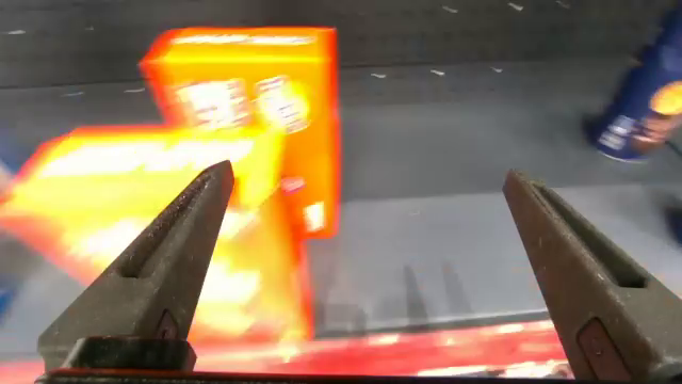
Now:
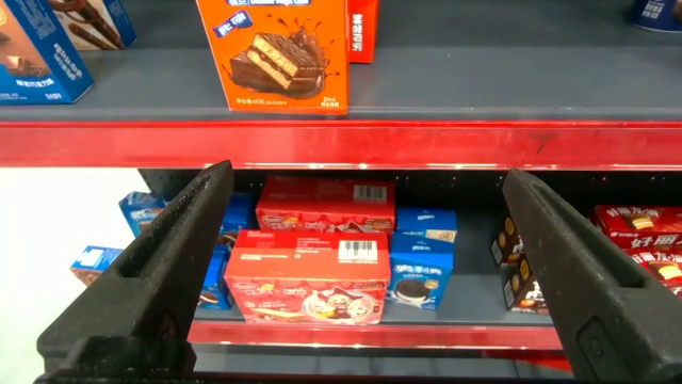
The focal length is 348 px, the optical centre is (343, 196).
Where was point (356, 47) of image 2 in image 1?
[316, 226]
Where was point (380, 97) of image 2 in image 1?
[346, 298]
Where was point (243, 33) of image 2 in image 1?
hidden
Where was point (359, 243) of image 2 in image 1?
hidden
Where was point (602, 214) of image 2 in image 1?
hidden
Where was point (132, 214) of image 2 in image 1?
hidden
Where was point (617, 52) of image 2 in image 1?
[583, 197]
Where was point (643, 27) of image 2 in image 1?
[606, 155]
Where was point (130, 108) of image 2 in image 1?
hidden
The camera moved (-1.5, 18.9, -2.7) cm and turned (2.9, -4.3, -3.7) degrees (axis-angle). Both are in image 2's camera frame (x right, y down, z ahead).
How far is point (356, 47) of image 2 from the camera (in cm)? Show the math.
In image 1: (316, 226)
Lens distortion: small
Without the rotation = (316, 226) rotated by (-2.9, 4.3, 3.7) degrees = (340, 243)
Disparity in y = 243 − 47 = 196 px
Pixels from centre = 243 − 196 = 47 px
Depth = (focal length × move down − pixels from centre × move ahead) / disparity = (348 × 18.9 − 47 × (-2.7)) / 196 = (6577.2 − (-126.9)) / 196 = 6704.1 / 196 = 34.2 cm
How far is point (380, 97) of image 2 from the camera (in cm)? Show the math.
In image 1: (346, 298)
Lens distortion: small
Without the rotation = (346, 298) rotated by (-2.9, 4.3, 3.7) degrees = (365, 319)
Disparity in y = 319 − 97 = 222 px
Pixels from centre = 319 − 196 = 123 px
Depth = (focal length × move down − pixels from centre × move ahead) / disparity = (348 × 18.9 − 123 × (-2.7)) / 222 = (6577.2 − (-332.1)) / 222 = 6909.3 / 222 = 31.1 cm
